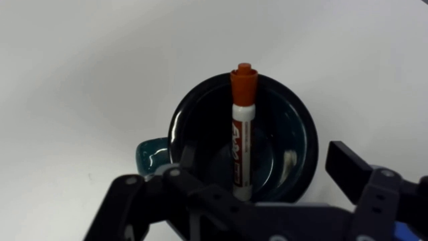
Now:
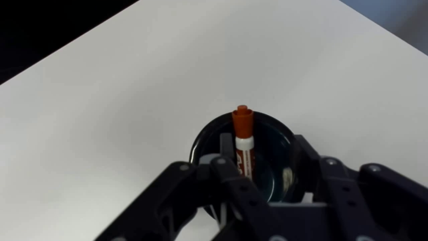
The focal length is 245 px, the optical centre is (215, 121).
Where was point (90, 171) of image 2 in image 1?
[38, 139]
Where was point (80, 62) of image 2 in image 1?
[30, 11]
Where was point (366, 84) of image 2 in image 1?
[366, 47]
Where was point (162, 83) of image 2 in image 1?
[127, 39]
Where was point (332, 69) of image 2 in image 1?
[329, 28]
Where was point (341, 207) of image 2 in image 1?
on the gripper
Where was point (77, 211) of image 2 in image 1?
[21, 184]
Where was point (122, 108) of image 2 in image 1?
[79, 67]
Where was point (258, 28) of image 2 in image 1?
out of view
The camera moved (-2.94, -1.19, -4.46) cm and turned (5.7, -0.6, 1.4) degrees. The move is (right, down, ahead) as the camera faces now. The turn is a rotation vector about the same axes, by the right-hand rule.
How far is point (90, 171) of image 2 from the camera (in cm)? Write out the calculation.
In image 1: (38, 139)
Lens distortion: small
Without the rotation = (38, 139) rotated by (-5.7, 0.6, -1.4) degrees = (40, 168)
Shift in x = 40 - 90 = -50 px
Pixels from centre = 40 - 215 = -175 px
Depth = (focal length * move right - pixels from centre * move ahead) / shift = (245 * (-2.94) - (-175) * (-4.46)) / (-50) = (-720.3 - 780.5) / (-50) = -1500.8 / (-50) = 30.0 cm
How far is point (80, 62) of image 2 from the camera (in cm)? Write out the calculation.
In image 1: (30, 11)
Lens distortion: small
Without the rotation = (30, 11) rotated by (-5.7, 0.6, -1.4) degrees = (39, 44)
Shift in x = 39 - 80 = -41 px
Pixels from centre = 39 - 215 = -176 px
Depth = (focal length * move right - pixels from centre * move ahead) / shift = (245 * (-2.94) - (-176) * (-4.46)) / (-41) = (-720.3 - 784.96) / (-41) = -1505.26 / (-41) = 36.7 cm
